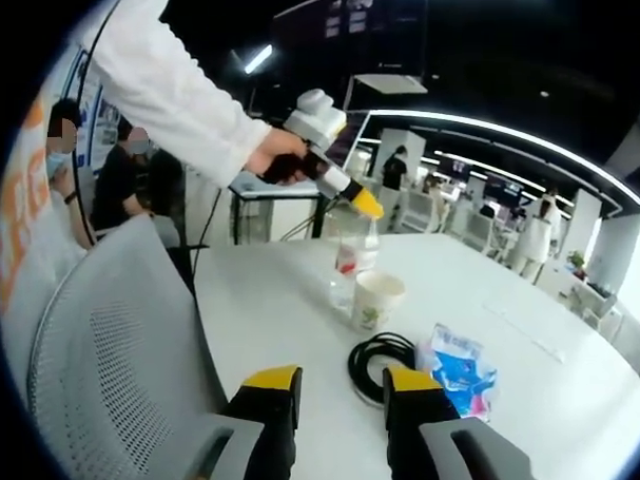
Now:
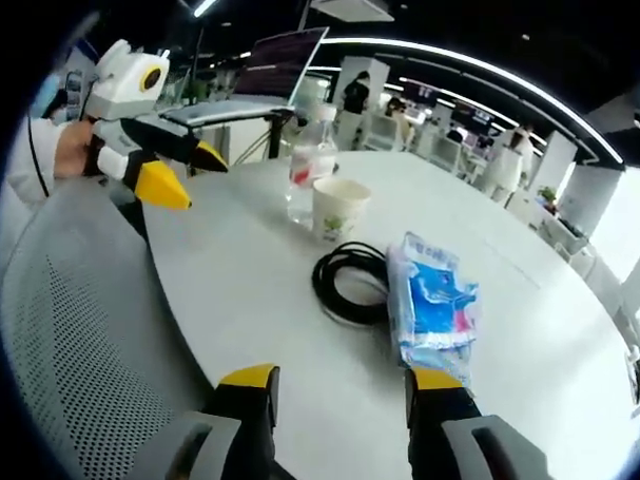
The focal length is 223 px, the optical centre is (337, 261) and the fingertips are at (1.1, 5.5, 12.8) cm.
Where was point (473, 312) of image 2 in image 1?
[490, 396]
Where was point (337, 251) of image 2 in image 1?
[373, 340]
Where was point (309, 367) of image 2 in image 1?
[335, 438]
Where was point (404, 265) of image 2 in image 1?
[430, 359]
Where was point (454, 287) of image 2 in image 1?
[475, 374]
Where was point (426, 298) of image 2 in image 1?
[446, 387]
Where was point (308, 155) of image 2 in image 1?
[354, 249]
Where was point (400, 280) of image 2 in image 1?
[425, 370]
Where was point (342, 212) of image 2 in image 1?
[379, 305]
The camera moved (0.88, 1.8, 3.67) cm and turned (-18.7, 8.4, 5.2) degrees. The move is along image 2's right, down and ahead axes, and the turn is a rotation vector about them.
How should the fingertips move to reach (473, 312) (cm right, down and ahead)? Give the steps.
In image 1: (490, 396)
Lens distortion: too large to triangulate
Depth ≈ 24.4 cm
Right of the camera ≈ 17.4 cm
Down from the camera ≈ 6.6 cm
Offset = (right, down, depth) - fingertips = (17.4, 6.6, 24.4) - (1.1, 5.5, 12.8) = (16.3, 1.1, 11.6) cm
Would closing now pinch that exact spot? no
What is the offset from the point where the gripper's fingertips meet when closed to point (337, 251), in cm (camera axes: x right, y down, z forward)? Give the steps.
In image 1: (373, 340)
Lens distortion: too large to triangulate
Depth ≈ 28.4 cm
Right of the camera = (x - centre x) * depth / focal length = (337 - 337) * 28.4 / 223 = 0.0 cm
Down from the camera = (y - centre y) * depth / focal length = (251 - 261) * 28.4 / 223 = -1.3 cm
Offset = (right, down, depth) - fingertips = (0.0, -1.3, 28.4) - (1.1, 5.5, 12.8) = (-1.1, -6.8, 15.6) cm
Would closing now pinch that exact spot? no
